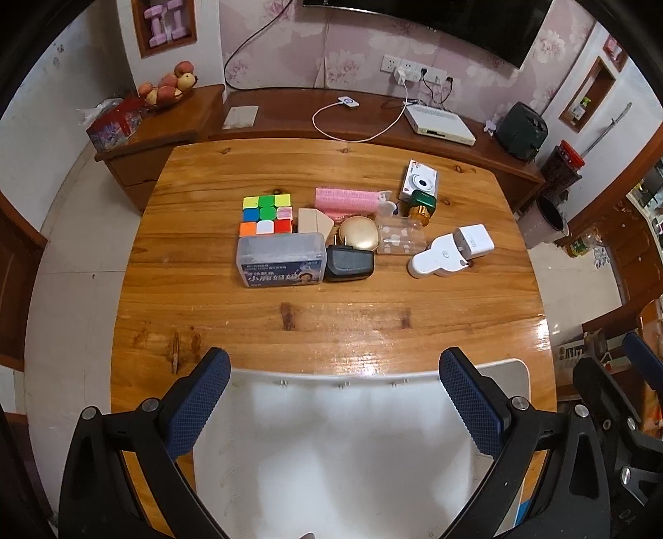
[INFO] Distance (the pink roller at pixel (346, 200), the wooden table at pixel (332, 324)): 15 centimeters
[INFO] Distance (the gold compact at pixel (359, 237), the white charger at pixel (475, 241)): 17 centimeters
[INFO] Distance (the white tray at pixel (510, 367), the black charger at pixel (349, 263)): 21 centimeters
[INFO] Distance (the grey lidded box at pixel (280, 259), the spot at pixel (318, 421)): 17 centimeters
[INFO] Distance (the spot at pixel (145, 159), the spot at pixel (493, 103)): 172 centimeters
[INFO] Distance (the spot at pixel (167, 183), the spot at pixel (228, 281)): 21 centimeters
